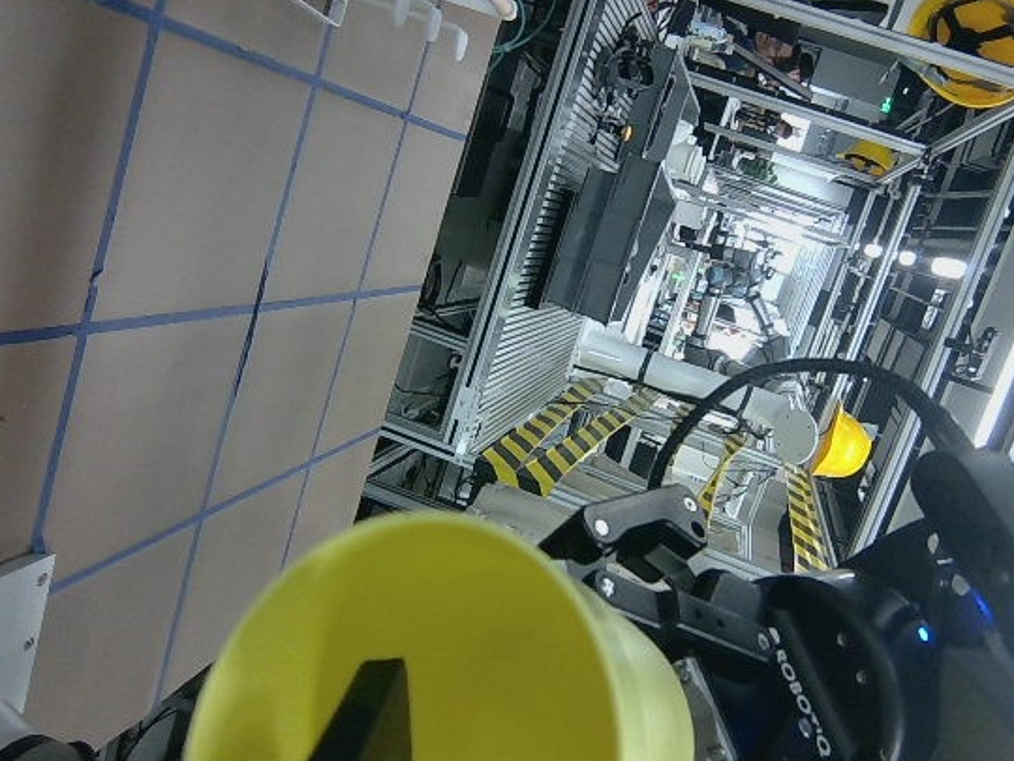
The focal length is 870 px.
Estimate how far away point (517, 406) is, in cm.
244.6
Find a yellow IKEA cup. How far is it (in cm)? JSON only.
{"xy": [545, 703], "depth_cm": 15.3}
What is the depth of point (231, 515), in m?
1.017
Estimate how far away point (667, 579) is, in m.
0.288
